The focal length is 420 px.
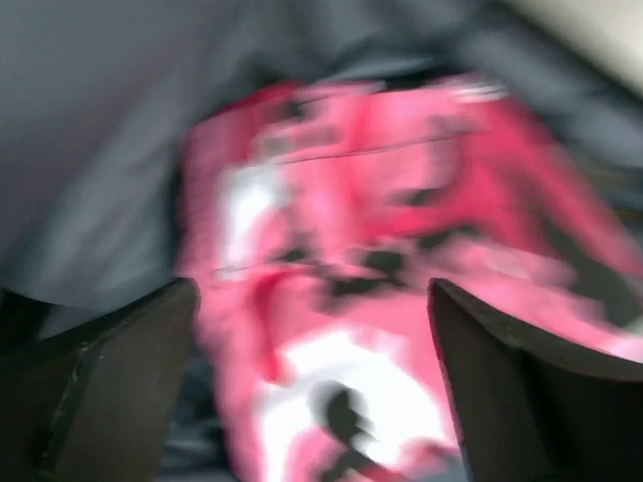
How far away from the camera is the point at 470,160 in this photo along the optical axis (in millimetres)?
304

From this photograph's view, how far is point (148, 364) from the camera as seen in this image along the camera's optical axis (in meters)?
0.11

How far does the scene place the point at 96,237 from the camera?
0.25 meters

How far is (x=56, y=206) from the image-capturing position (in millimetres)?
220

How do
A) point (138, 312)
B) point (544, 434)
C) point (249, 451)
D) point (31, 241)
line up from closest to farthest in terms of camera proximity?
point (544, 434)
point (138, 312)
point (31, 241)
point (249, 451)

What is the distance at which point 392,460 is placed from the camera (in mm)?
251

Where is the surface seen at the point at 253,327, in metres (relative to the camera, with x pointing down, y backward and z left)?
(0.055, -0.268, 0.043)

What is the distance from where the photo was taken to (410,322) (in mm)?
251

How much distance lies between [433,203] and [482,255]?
0.05 m

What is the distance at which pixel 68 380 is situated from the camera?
7.7cm

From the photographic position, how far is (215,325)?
27.3 cm

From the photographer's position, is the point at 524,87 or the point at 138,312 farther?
the point at 524,87

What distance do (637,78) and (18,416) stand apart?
507 millimetres

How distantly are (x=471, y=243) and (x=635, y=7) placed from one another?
0.844 ft

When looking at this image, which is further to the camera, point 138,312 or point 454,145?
point 454,145

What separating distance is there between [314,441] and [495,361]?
0.653ft

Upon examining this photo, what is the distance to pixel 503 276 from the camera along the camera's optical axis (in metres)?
0.26

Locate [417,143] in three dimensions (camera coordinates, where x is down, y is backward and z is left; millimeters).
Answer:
(-73, -309, -72)

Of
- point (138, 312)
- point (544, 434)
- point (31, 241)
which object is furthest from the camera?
point (31, 241)

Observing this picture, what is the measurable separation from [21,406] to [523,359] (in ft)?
0.28

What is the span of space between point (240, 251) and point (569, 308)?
21.5cm

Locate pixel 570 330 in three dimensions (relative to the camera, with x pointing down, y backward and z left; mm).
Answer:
(56, -254, -154)
